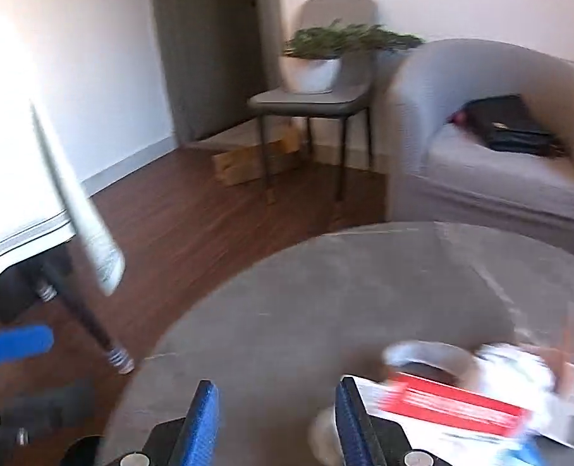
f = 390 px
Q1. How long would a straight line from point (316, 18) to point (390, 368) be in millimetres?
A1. Around 1591mm.

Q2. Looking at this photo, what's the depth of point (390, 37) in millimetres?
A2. Around 1267mm.

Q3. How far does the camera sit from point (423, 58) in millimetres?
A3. Around 1090mm.

